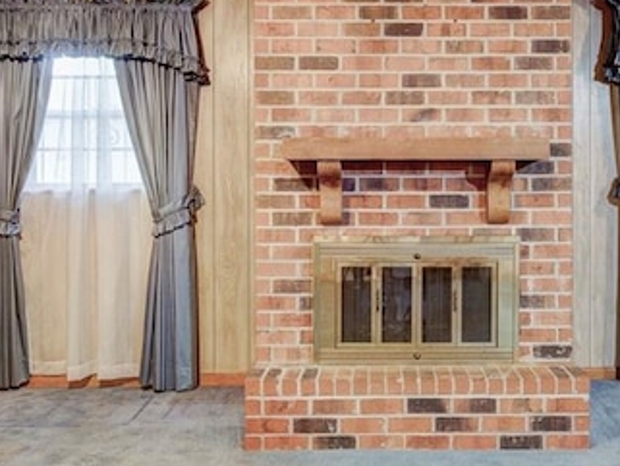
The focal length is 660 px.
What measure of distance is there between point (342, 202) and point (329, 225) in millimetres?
120

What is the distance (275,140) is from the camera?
3004 mm

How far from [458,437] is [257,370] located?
0.91m

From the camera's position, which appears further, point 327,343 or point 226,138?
point 226,138

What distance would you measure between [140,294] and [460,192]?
1940mm

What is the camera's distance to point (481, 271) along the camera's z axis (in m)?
2.93

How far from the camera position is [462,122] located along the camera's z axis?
2.91m

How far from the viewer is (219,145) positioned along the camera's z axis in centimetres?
380

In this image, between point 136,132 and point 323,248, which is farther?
point 136,132

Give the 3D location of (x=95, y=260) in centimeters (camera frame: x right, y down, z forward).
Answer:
(-118, 14, 391)

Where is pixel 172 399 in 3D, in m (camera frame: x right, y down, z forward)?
(-0.69, 0.85, 3.65)

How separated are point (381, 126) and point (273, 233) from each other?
0.69 metres

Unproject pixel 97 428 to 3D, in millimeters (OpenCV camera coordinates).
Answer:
(-954, 879, 3280)

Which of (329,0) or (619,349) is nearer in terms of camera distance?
(329,0)

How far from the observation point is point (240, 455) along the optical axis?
289 cm

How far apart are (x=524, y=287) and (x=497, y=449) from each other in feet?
2.29

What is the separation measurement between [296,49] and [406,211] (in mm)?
885

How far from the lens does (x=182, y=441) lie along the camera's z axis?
3064mm

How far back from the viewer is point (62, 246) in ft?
12.9

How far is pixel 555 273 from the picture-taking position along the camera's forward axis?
2.93 m

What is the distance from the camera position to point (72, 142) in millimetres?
3856
